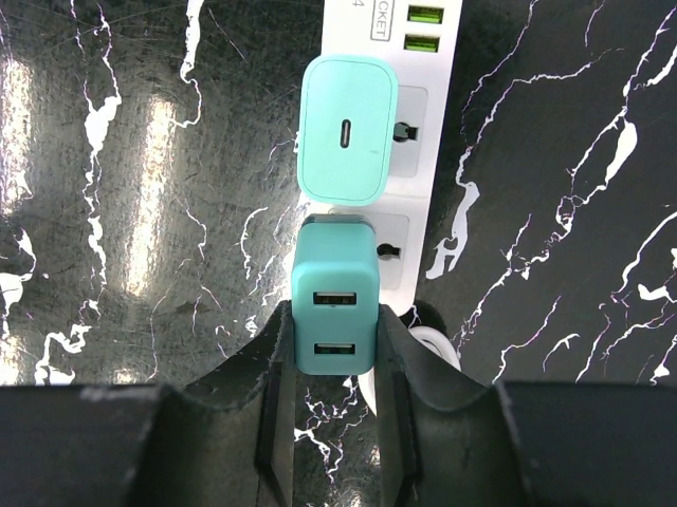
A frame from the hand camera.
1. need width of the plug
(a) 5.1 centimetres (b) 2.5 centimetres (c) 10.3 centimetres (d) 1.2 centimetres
(b)
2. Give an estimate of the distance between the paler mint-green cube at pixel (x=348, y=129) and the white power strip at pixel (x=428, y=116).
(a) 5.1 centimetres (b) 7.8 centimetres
(a)
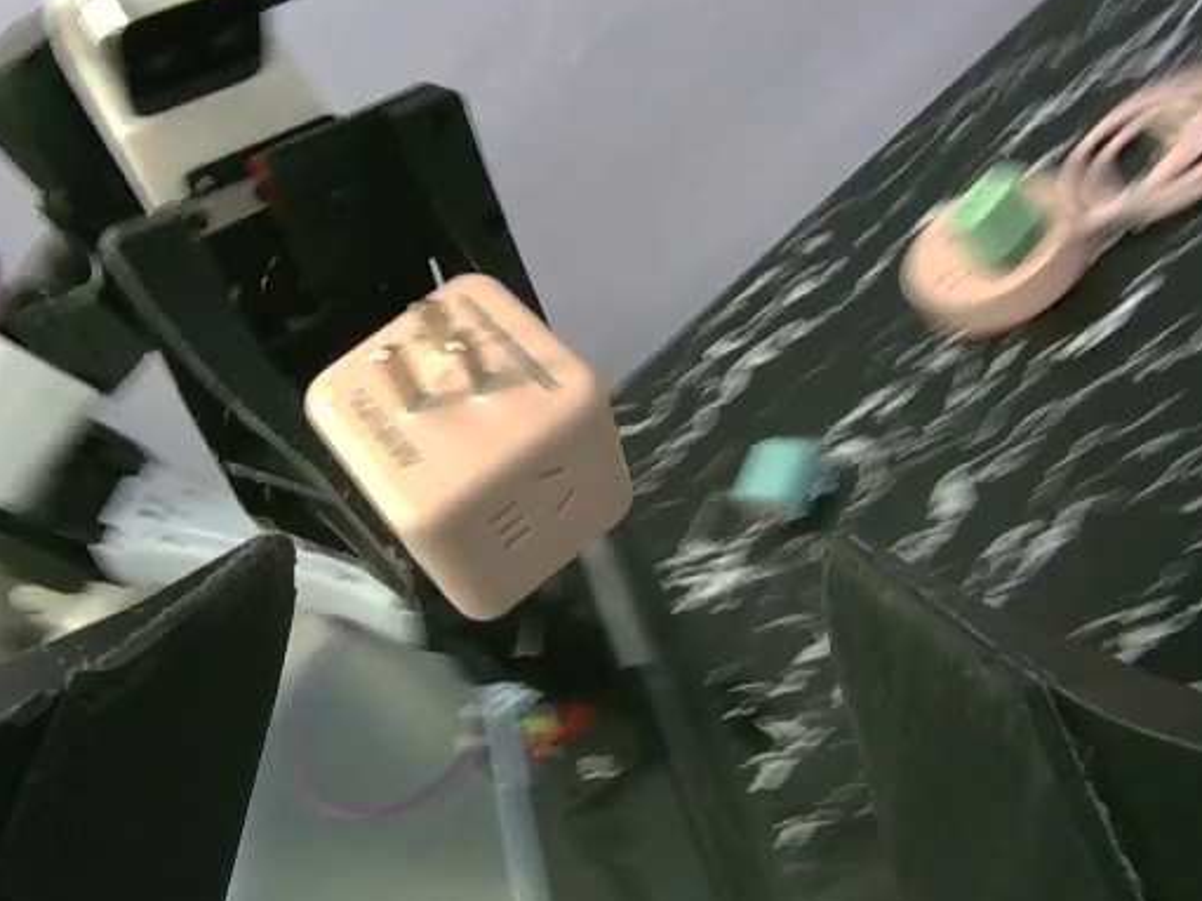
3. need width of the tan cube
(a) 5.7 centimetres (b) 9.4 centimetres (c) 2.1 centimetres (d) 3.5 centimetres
(a)
